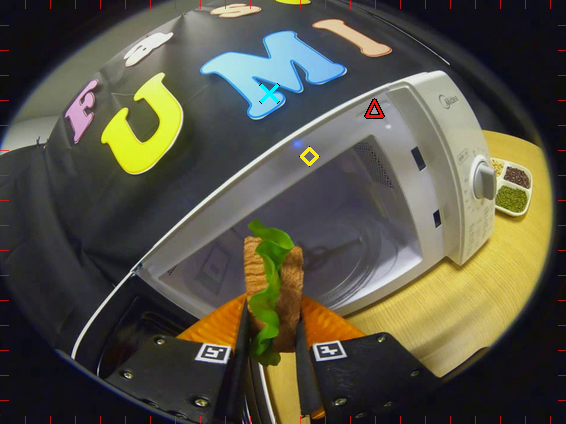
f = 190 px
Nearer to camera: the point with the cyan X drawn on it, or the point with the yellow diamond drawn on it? The point with the yellow diamond drawn on it.
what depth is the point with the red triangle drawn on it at Approx. 0.11 m.
